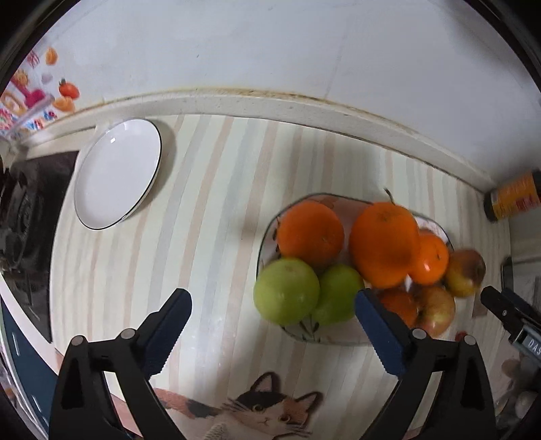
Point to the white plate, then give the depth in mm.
(115, 175), 238 millimeters
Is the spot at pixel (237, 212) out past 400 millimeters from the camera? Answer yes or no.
No
